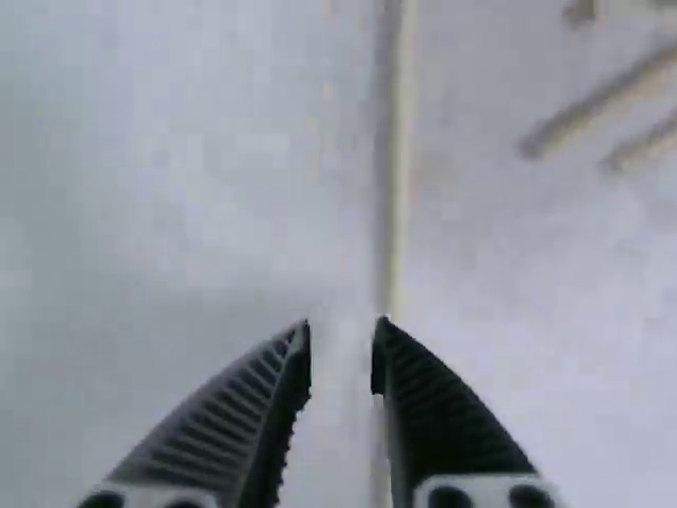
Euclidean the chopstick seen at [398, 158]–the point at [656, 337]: 9 cm
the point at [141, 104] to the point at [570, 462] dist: 17 cm
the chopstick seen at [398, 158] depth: 14 cm
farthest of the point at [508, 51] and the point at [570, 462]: The point at [570, 462]
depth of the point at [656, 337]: 14 cm
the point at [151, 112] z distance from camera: 14 cm
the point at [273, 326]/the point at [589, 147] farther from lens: The point at [273, 326]
